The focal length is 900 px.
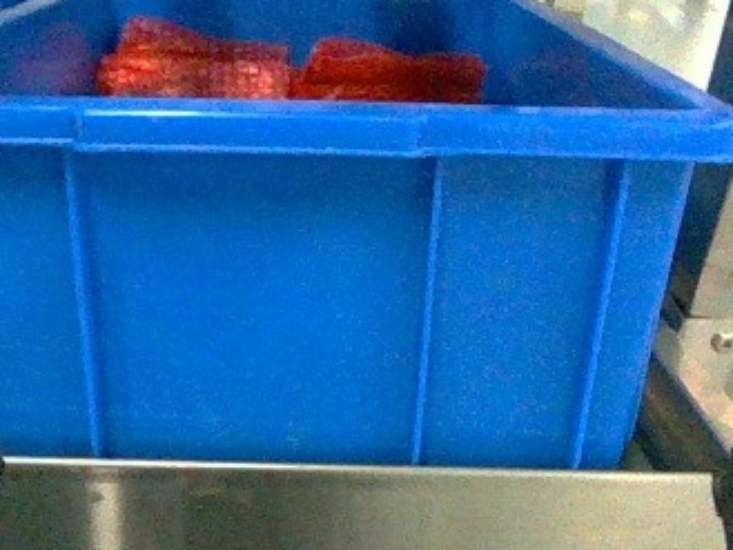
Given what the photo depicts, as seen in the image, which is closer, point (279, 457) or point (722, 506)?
point (722, 506)

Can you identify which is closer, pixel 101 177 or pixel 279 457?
pixel 101 177

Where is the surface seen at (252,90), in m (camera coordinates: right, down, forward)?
(-0.086, -0.139, 0.664)

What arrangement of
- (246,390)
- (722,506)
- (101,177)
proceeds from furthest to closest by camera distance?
(246,390) → (101,177) → (722,506)

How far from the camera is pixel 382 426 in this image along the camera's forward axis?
1.251 ft

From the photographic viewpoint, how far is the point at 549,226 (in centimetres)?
34.3

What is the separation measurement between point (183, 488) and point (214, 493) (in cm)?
1.3

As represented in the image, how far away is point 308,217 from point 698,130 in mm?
141

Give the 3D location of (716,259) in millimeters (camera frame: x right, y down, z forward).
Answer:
(180, -8, 485)

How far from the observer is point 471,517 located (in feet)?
1.27

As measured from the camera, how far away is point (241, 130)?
1.018 ft

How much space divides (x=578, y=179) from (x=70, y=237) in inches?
7.56

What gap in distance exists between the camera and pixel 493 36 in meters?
0.71

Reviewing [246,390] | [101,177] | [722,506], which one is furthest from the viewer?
[246,390]

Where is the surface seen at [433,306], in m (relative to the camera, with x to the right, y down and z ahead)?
(0.025, 0.012, 0.355)

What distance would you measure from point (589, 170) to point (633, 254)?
0.04 m

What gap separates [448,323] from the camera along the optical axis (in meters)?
0.36

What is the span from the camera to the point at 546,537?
0.40 m

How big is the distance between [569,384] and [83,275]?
200mm

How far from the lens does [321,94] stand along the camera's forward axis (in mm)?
678

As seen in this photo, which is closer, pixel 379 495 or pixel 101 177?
pixel 101 177

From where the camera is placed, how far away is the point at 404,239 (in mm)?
342

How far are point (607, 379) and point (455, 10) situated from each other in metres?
0.47
